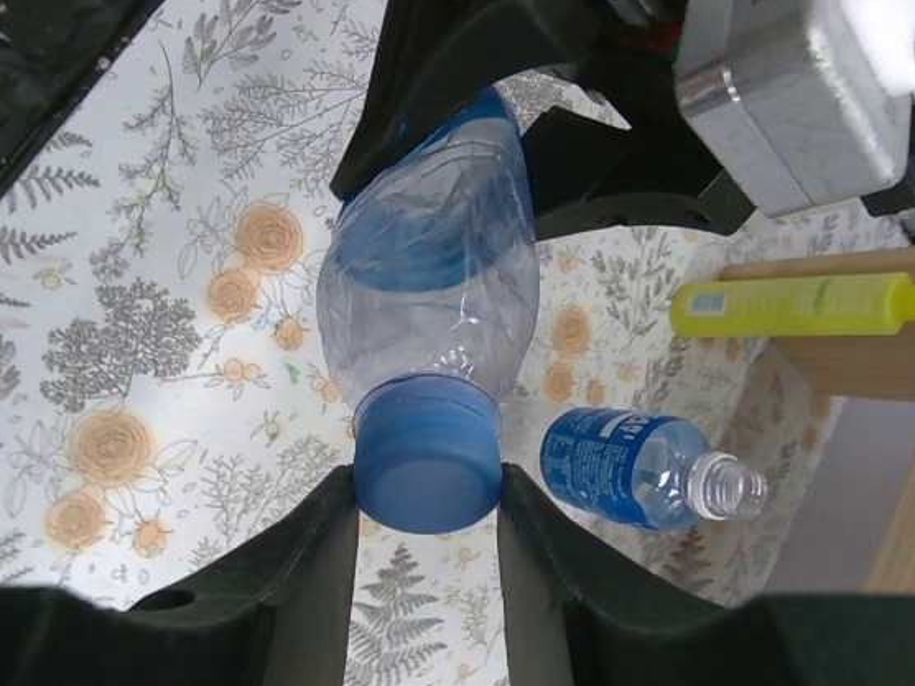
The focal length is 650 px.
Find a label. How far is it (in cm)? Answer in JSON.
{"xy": [589, 448], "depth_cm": 33.6}
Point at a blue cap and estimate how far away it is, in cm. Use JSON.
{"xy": [428, 448], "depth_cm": 13.3}
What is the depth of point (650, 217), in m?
0.202
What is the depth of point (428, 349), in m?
0.160
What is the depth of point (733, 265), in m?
0.581
